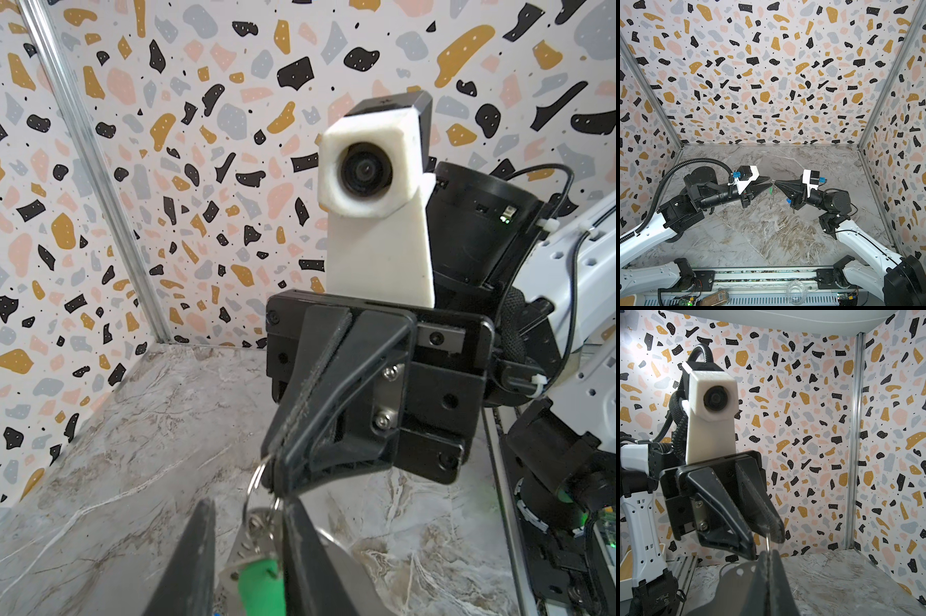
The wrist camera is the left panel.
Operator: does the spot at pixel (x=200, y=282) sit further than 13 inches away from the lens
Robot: yes
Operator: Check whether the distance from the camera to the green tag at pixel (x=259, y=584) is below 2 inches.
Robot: no
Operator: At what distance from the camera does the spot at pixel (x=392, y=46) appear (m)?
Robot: 0.537 meters, roughly.
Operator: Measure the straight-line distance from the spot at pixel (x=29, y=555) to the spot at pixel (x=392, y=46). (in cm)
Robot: approx 87.9 centimeters
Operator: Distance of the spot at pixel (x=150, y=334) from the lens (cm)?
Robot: Maybe 86.6 centimeters.
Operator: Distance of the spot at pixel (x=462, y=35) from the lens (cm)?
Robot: That's 52.2 centimeters.
